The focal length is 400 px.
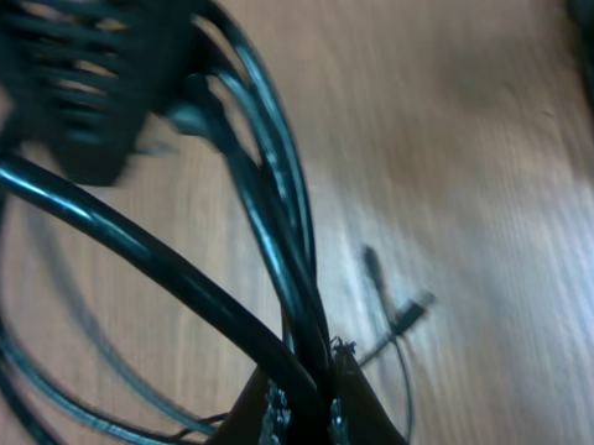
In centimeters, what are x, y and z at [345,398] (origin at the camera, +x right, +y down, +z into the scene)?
(0.8, 3.0, 6.8)

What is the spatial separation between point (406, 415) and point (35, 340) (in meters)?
0.39

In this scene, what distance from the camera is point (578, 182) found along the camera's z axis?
0.29 meters

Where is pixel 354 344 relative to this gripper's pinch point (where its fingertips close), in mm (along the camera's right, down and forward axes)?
(42, 64, 226)

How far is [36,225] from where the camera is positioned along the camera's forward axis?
1.581ft

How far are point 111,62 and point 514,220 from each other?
298 millimetres

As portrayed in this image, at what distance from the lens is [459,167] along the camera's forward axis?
32.2 cm

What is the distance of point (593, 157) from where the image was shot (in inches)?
11.33

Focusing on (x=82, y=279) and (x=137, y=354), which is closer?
(x=137, y=354)

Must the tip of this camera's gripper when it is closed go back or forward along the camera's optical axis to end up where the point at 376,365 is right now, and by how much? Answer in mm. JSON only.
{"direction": "forward", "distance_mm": 218}

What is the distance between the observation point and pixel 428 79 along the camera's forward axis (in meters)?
0.35

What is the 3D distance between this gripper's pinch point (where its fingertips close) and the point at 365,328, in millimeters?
238

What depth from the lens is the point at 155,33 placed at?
0.256 feet

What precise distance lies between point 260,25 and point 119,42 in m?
0.39

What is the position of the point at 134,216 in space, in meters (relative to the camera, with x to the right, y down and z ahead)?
(-0.170, -0.006, 0.431)

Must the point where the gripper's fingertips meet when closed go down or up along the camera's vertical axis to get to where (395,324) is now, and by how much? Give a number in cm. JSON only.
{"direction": "down", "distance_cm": 4.7}

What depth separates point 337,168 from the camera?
0.36 m

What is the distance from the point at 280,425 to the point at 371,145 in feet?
1.02

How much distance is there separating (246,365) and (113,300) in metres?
0.16

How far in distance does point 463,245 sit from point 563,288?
0.246 ft

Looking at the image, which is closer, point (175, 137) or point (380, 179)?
point (380, 179)

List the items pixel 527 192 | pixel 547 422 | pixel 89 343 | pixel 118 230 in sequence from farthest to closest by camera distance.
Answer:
pixel 89 343, pixel 527 192, pixel 547 422, pixel 118 230

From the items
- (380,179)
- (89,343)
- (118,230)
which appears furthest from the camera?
(89,343)

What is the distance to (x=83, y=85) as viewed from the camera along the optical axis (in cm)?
8.8

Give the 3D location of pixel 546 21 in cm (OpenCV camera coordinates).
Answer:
(20.8, -16.8, 32.1)

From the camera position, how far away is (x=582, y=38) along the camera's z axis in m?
0.30
